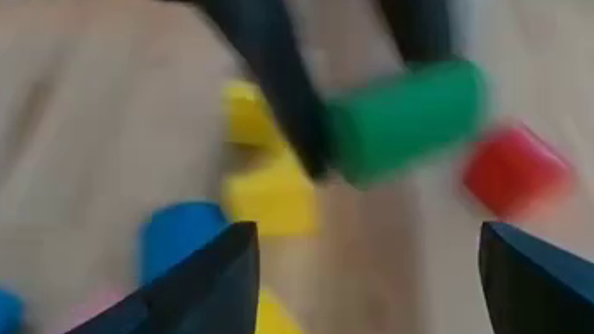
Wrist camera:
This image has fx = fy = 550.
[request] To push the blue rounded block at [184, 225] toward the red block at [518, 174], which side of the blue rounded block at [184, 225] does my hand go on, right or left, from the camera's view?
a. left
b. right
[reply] a
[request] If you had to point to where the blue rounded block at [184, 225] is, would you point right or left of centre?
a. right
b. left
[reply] b
